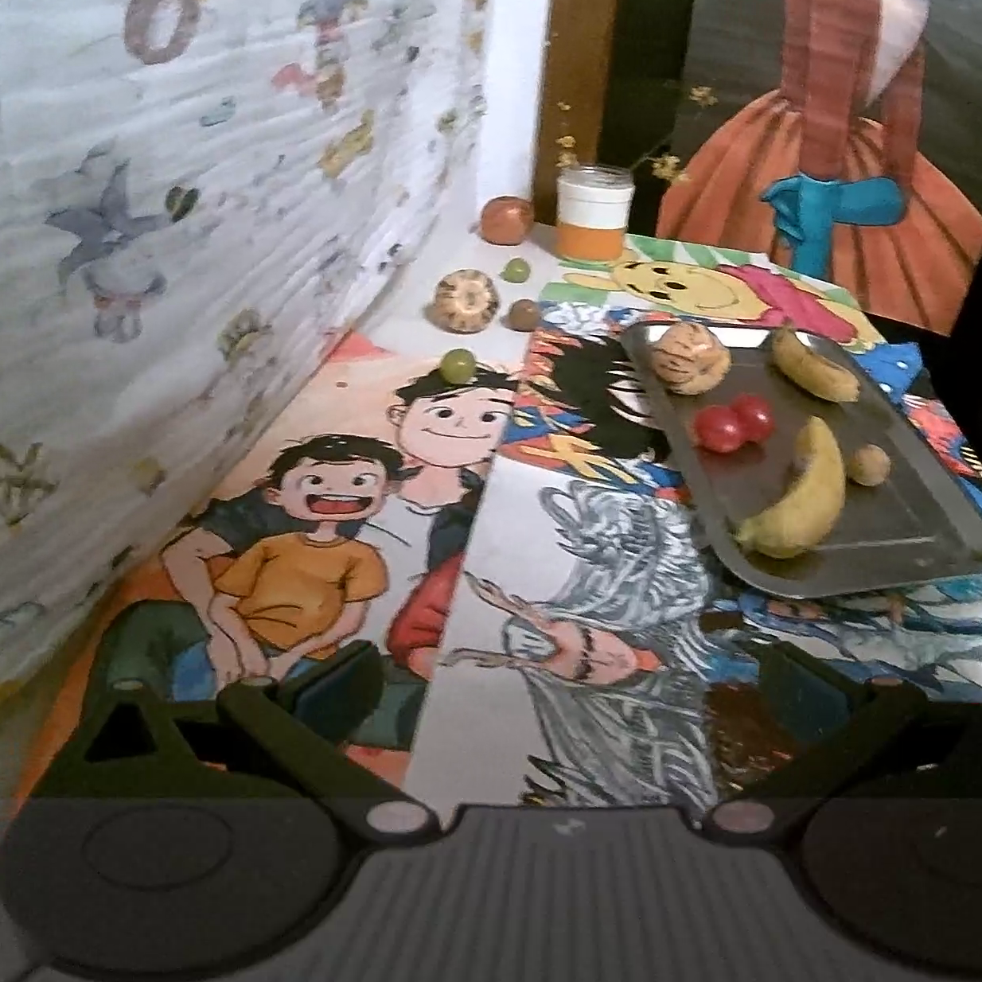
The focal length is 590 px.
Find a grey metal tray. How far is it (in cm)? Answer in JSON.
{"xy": [916, 541], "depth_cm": 31.7}
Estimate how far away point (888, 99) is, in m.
0.684
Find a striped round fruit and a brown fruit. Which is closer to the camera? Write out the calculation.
Striped round fruit: pixel (689, 358), depth ≈ 38.8 cm
Brown fruit: pixel (524, 314), depth ≈ 46.4 cm
Comparison: 38.8 < 46.4
Answer: striped round fruit
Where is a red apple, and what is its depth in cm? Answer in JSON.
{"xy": [506, 219], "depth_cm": 63.2}
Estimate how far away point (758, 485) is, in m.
0.346
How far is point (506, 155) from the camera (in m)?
0.655
